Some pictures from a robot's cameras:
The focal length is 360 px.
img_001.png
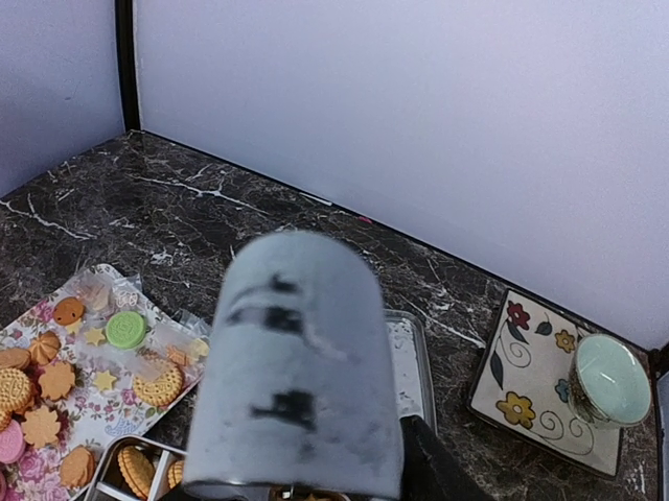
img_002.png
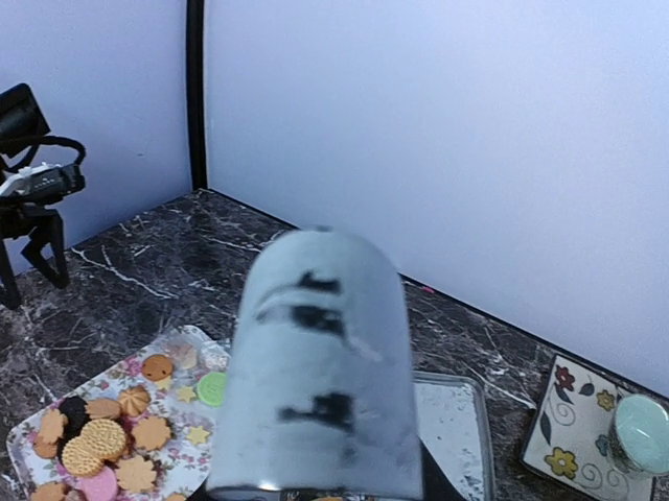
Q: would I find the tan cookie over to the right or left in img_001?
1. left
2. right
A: 1
